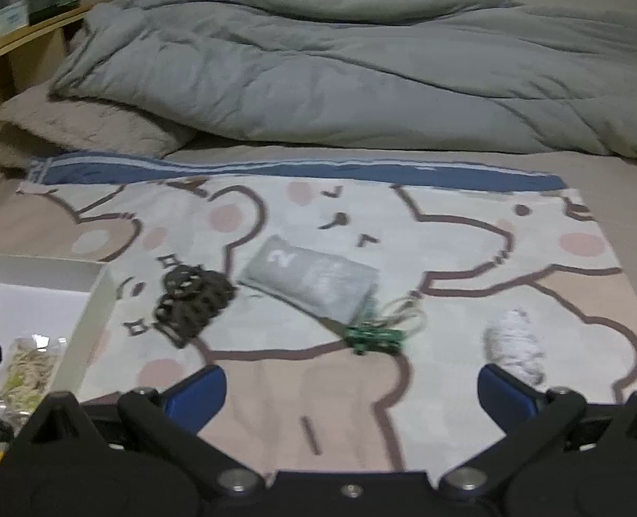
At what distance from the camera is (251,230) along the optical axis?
1.569ft

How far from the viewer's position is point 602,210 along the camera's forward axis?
1.638ft

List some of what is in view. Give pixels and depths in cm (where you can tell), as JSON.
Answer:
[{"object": "white box", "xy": [38, 269], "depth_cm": 41.1}, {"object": "white string roll", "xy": [513, 345]}]

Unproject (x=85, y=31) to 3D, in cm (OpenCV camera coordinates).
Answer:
(-49.1, -46.6, 59.4)

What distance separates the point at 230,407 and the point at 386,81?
58.4cm

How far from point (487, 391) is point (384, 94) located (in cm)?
61.9

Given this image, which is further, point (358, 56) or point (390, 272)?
point (358, 56)

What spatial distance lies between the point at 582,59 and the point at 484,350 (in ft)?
2.376

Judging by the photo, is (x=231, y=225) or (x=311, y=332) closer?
(x=311, y=332)

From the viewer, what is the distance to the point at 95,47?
551mm

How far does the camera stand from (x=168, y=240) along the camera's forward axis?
1.600 feet

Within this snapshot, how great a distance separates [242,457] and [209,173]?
0.453 metres

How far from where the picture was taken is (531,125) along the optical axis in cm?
61.1

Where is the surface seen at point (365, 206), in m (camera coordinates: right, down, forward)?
(0.059, -0.066, 0.487)

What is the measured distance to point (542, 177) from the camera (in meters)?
0.549

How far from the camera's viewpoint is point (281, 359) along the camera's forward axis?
34.5 cm

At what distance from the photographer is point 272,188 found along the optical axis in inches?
20.21
